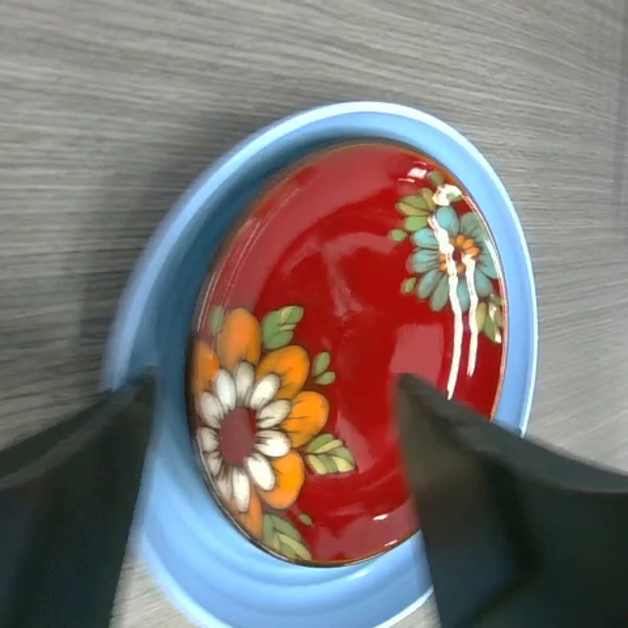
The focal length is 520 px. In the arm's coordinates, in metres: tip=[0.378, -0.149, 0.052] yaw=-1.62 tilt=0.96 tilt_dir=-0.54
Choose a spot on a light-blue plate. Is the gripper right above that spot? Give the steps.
Light-blue plate: pixel (221, 581)
Where the gripper would land: (278, 379)
Error right in the image ~ -0.010 m
Error up in the image ~ -0.069 m
Image right, in the arm's axes = (cos(yaw), sin(yaw)) = (cos(-1.62), sin(-1.62)) = (-0.049, -0.999)
Image up, in the arm's axes = (-sin(yaw), cos(yaw)) = (0.999, -0.049)
Move = error right * image right + error up * image up = -0.010 * (-0.049, -0.999) + (-0.069) * (0.999, -0.049) = (-0.068, 0.013) m
Target = tip + move = (0.378, -0.149) + (-0.068, 0.013) = (0.310, -0.136) m
Distance to move = sqrt((-0.068)**2 + 0.013**2) = 0.069 m
Lined up (within 0.02 m)? 0.069 >= 0.02, so no
